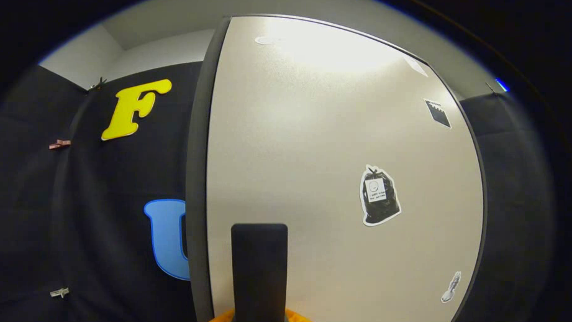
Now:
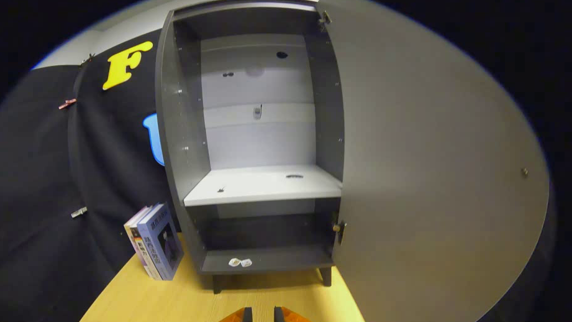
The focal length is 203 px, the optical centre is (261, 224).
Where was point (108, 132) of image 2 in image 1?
[101, 207]
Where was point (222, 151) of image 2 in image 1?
hidden
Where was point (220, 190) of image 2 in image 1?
out of view
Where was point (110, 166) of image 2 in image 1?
[100, 251]
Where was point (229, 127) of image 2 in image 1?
hidden
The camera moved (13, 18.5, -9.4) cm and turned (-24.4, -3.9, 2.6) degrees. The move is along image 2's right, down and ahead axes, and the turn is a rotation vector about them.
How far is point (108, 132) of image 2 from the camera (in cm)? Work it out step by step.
Same point in image 1: (101, 207)
Lens distortion: too large to triangulate
Depth by eye ≈ 61.3 cm
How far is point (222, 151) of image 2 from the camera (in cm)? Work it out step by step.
Same point in image 1: hidden, so can't triangulate
Depth by eye ≈ 58.8 cm
